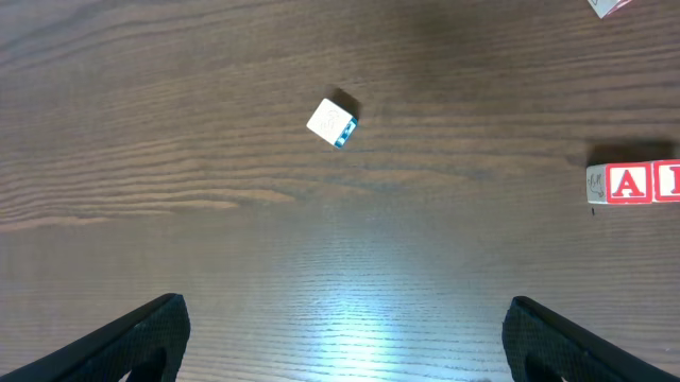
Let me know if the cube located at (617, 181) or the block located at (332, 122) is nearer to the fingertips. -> The block.
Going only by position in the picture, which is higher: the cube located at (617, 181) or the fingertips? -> The cube located at (617, 181).
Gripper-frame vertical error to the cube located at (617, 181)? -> Down by 3.1 cm.
